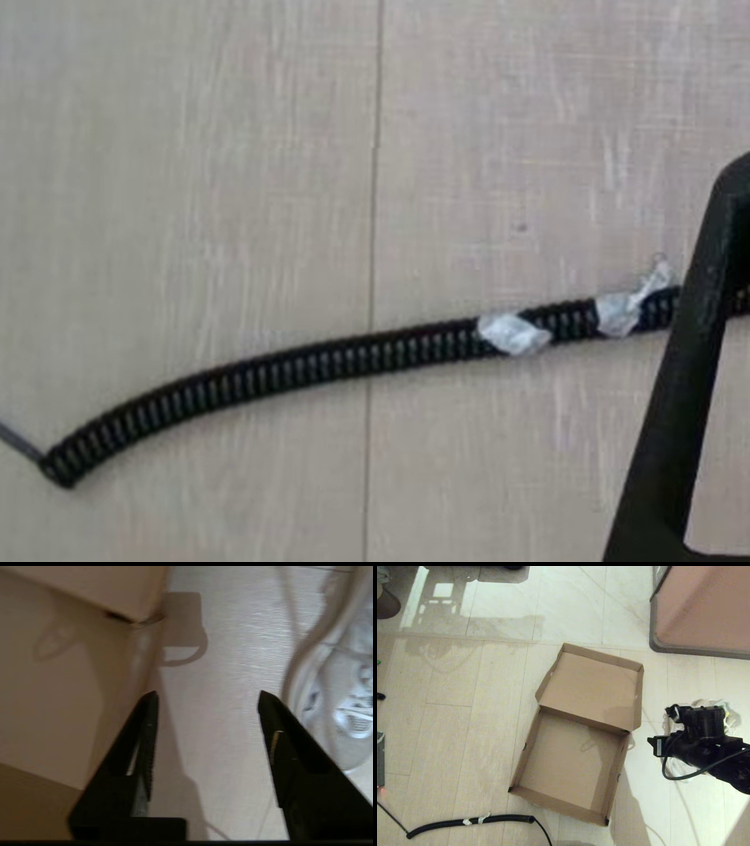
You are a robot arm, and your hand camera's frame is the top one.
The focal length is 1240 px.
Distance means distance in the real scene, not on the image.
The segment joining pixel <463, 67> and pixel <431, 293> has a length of 11 cm.
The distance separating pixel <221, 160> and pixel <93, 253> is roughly 8 cm.
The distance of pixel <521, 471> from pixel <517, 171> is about 15 cm.
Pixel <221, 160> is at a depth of 65 cm.
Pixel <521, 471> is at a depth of 62 cm.
